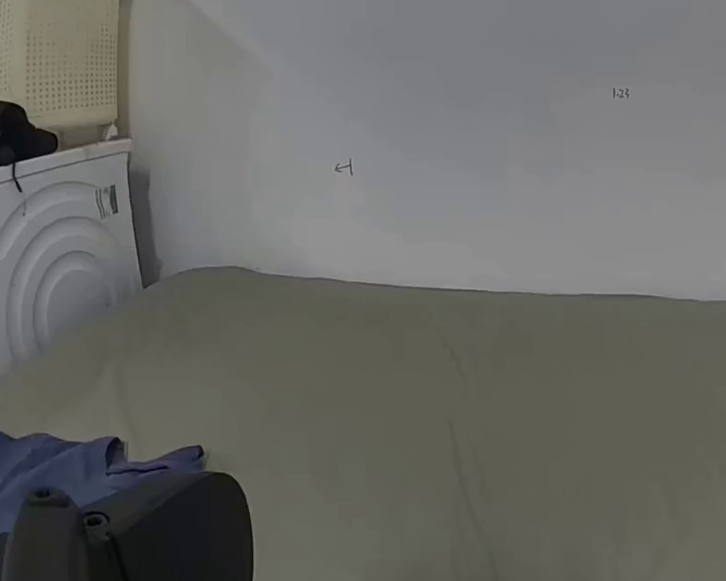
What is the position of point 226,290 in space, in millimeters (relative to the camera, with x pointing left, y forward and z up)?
(323, 1181, -4)

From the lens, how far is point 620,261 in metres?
1.058

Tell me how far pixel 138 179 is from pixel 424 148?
871 mm

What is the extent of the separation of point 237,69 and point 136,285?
2.045 ft

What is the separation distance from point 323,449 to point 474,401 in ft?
0.733

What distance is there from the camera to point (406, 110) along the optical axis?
1.115 metres

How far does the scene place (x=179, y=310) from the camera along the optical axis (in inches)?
42.26

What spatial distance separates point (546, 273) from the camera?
3.691 ft

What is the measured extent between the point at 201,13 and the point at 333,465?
118.7 centimetres

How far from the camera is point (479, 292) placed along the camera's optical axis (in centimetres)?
112.6

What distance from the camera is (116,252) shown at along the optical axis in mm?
1263

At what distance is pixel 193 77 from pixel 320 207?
0.512m

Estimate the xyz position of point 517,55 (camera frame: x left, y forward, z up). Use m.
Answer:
(-0.315, 0.992, 0.520)

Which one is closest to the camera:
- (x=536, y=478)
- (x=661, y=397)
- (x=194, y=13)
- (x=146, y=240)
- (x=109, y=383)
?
(x=536, y=478)

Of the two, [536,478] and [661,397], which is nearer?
[536,478]

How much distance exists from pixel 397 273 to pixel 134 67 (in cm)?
97.5

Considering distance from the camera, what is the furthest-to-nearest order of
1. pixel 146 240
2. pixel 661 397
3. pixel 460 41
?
pixel 146 240 > pixel 460 41 > pixel 661 397

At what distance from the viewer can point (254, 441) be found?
0.643 m

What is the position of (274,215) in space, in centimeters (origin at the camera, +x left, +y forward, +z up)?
(23.5, 131.0, 18.7)

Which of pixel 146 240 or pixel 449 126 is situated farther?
pixel 146 240

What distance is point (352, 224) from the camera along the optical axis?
4.087 feet

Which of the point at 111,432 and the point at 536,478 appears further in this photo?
the point at 111,432

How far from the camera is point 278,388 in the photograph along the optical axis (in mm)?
760
